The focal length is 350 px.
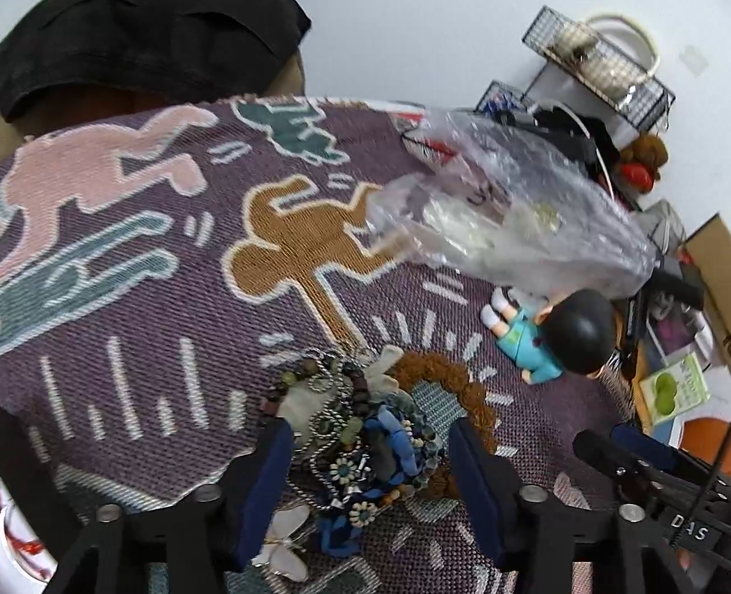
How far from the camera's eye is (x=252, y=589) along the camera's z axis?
12.0 cm

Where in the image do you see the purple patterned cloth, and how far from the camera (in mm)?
(148, 256), 203 mm

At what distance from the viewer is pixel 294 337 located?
211 millimetres

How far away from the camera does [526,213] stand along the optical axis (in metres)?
0.25

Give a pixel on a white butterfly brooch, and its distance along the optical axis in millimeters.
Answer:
[285, 548], 135 millimeters

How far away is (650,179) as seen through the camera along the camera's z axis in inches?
17.41

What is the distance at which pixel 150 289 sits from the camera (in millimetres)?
192

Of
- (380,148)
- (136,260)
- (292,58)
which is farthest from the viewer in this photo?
(292,58)

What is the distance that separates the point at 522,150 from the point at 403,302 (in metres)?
0.21

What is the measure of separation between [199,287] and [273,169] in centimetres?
14.0

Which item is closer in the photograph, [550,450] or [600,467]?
[600,467]

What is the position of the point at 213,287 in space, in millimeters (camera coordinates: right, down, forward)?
(-96, -7, 209)

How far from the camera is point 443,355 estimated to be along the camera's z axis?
22.2 centimetres

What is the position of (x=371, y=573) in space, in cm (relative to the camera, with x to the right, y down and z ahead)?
(0.3, 14.4, 14.4)

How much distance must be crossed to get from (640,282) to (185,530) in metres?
0.37

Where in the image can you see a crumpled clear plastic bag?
(509, 210)

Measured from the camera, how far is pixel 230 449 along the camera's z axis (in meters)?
0.16

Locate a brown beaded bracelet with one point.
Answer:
[451,388]

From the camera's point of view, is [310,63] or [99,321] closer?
[99,321]

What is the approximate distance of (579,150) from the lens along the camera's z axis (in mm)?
304

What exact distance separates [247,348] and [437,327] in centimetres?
13.6
